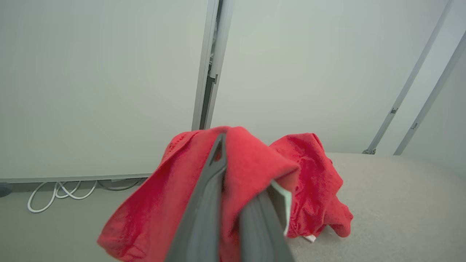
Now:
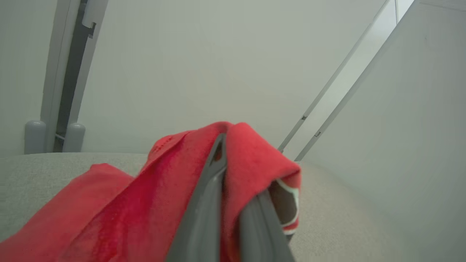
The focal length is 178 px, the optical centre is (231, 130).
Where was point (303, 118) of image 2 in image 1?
[393, 111]
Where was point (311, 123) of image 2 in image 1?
[403, 115]
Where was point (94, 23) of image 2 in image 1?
[216, 74]
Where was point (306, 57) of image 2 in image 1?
[379, 51]
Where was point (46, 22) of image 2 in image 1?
[194, 80]
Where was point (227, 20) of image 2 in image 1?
[298, 45]
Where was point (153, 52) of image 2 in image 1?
[250, 83]
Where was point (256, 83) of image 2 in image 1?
[331, 87]
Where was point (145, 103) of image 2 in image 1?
[246, 119]
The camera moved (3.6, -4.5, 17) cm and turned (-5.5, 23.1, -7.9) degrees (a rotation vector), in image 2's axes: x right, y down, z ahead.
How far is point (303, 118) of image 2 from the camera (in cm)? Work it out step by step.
In image 1: (393, 111)
Lens distortion: too large to triangulate
Depth by eye: about 110.8 cm
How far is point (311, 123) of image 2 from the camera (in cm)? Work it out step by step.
In image 1: (403, 115)
Lens distortion: too large to triangulate
Depth by eye: about 110.0 cm
